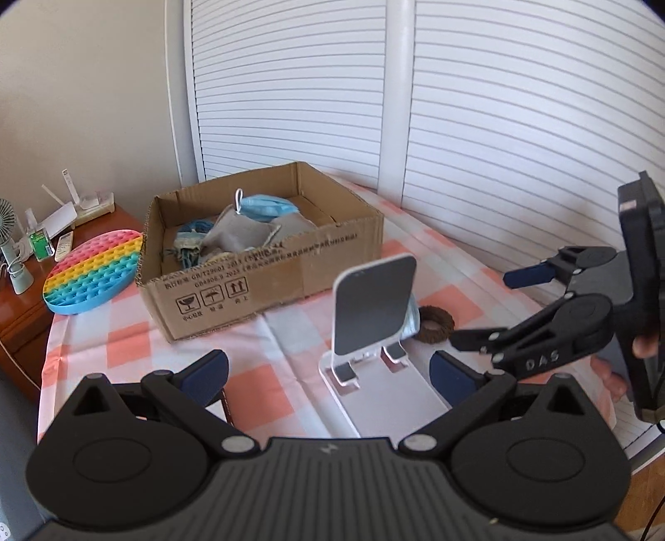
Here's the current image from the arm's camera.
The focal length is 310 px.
Input: So how far away from us is the spot at pixel (365, 309) in this picture? Give it in cm. Number only.
Output: 21.0
Input: does the spot at pixel (138, 286) exceed 56 cm in distance from the camera
Write 1 for yes and 0 for no.
Output: 0
Input: Note to self: check how much farther the spot at pixel (234, 36) is from the camera than the spot at pixel (472, 331). Give it in cm. Number only.
Output: 39.2
Input: Which lies at a shorter distance from the camera: the spot at pixel (418, 464) or the spot at pixel (129, 89)?
Output: spot at pixel (418, 464)
